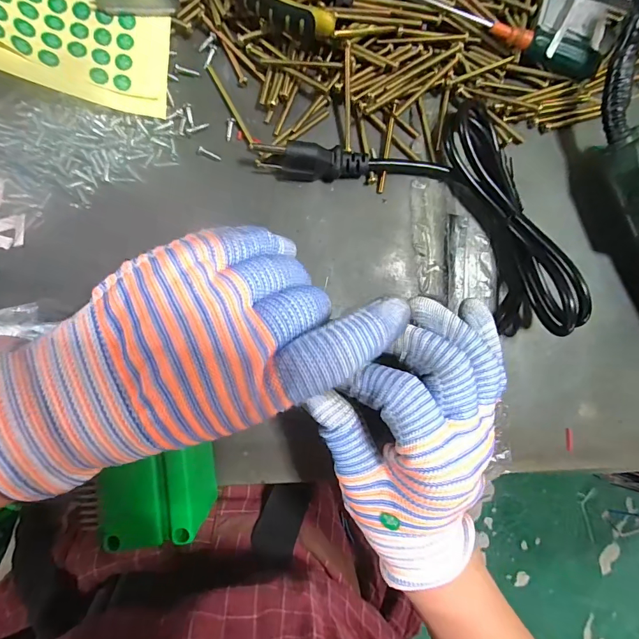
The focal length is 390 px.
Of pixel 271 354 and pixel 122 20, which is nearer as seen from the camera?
pixel 271 354

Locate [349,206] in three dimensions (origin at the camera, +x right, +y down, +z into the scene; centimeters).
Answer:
(2.0, -7.4, 25.4)

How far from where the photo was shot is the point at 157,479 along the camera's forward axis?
0.194m

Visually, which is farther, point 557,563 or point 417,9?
point 557,563

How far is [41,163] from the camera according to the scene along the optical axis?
0.767ft

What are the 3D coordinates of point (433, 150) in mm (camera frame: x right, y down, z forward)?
(75, -110, 256)

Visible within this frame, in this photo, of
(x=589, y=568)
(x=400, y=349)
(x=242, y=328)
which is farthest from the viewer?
(x=589, y=568)

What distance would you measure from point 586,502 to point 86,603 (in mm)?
1203

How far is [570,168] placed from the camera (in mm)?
272

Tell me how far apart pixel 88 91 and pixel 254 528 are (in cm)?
30.5

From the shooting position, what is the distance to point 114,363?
136 millimetres

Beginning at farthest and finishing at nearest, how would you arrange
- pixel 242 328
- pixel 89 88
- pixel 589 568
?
pixel 589 568 > pixel 89 88 > pixel 242 328

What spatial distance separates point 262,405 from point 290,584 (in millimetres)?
142

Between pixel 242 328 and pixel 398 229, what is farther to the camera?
pixel 398 229

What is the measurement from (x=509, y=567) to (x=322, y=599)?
1110mm

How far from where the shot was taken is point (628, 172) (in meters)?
0.235

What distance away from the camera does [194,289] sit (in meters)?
0.140

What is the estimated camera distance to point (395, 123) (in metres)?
0.254

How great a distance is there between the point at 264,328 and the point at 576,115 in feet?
0.887

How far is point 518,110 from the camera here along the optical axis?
0.259 m

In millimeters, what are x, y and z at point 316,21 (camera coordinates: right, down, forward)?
(-2, -169, 223)

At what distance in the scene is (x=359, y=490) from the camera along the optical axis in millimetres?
190

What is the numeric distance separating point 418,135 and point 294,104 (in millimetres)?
83
